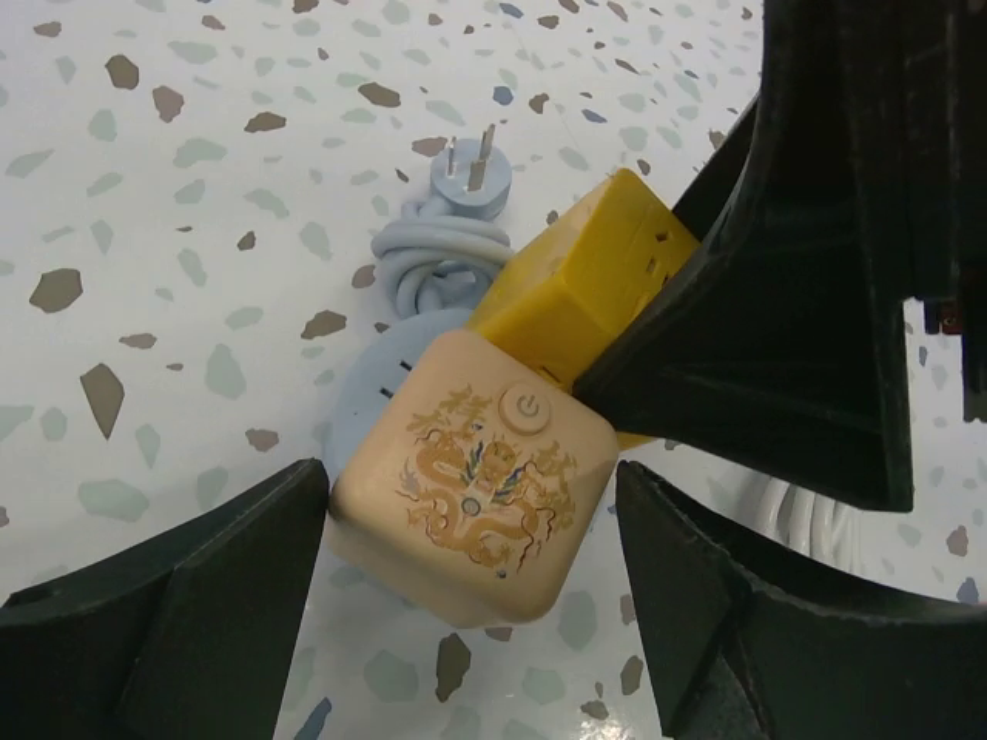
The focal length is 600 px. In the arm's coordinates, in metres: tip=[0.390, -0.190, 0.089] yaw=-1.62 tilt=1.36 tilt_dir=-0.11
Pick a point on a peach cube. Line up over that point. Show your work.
Peach cube: at (463, 478)
Where the gripper would land: (470, 474)
Gap right in the picture ~ -0.004 m
Gap up in the picture ~ -0.005 m
Picture right, in the arm's axes = (cos(yaw), sin(yaw)) = (cos(-1.62), sin(-1.62)) = (-0.049, -0.999)
Picture up, in the arm's axes = (-sin(yaw), cos(yaw)) = (0.999, -0.049)
Move = gap right * picture right + gap up * picture up = -0.004 * (-0.049, -0.999) + (-0.005) * (0.999, -0.049) = (-0.005, 0.004) m
Target = tip + move = (0.390, -0.190) + (-0.005, 0.004) = (0.385, -0.186) m
Length of the move = sqrt((-0.005)**2 + 0.004**2) = 0.006 m
Already lined up (within 0.02 m)? 0.006 < 0.02, so yes
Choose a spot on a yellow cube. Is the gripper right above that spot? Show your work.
Yellow cube: at (594, 278)
Where the gripper would land: (470, 474)
Gap right in the picture ~ 0.025 m
Gap up in the picture ~ 0.046 m
Picture right, in the arm's axes = (cos(yaw), sin(yaw)) = (cos(-1.62), sin(-1.62)) = (-0.049, -0.999)
Picture up, in the arm's axes = (-sin(yaw), cos(yaw)) = (0.999, -0.049)
Move = gap right * picture right + gap up * picture up = 0.025 * (-0.049, -0.999) + 0.046 * (0.999, -0.049) = (0.045, -0.027) m
Target = tip + move = (0.390, -0.190) + (0.045, -0.027) = (0.435, -0.217) m
Length of the move = sqrt(0.045**2 + (-0.027)**2) = 0.052 m
Lined up (within 0.02 m)? 0.052 >= 0.02, so no
